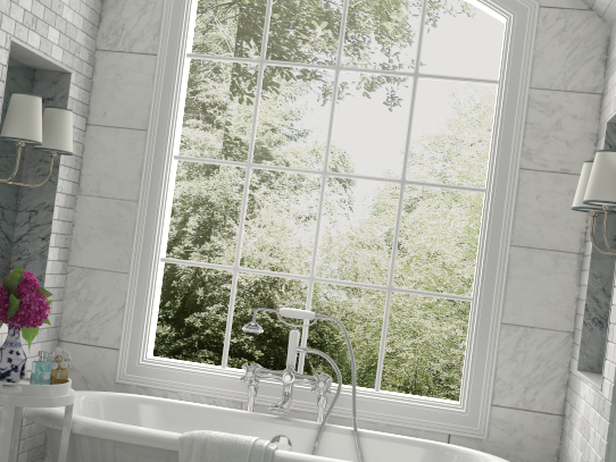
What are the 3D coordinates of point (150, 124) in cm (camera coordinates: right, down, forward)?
(-79, -54, 504)

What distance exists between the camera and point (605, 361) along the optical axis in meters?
3.75

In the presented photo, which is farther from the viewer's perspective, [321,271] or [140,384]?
[321,271]

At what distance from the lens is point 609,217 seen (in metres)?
4.45

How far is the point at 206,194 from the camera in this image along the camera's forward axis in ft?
33.5

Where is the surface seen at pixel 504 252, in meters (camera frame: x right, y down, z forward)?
(0.92, 0.10, 4.78)

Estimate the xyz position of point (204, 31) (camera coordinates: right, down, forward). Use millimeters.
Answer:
(-1069, -2054, 10305)

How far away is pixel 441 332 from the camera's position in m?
9.84

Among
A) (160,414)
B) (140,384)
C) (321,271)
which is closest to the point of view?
(160,414)

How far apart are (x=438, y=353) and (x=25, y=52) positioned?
6300 mm

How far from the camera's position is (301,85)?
10137 mm

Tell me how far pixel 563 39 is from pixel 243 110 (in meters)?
5.74

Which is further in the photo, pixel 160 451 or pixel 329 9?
pixel 329 9

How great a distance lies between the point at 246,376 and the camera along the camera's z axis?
4646mm

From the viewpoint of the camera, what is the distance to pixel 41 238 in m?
4.80

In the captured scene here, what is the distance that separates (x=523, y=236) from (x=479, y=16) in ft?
18.4

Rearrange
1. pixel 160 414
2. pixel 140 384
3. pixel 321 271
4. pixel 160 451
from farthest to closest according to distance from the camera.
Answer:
pixel 321 271
pixel 140 384
pixel 160 414
pixel 160 451

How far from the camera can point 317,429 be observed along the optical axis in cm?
458

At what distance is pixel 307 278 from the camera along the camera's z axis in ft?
16.2

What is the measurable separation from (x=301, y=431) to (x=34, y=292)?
1.45 meters

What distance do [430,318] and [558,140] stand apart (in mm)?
5247

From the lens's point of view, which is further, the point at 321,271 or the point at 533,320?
the point at 321,271

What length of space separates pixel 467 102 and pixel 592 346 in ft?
18.9
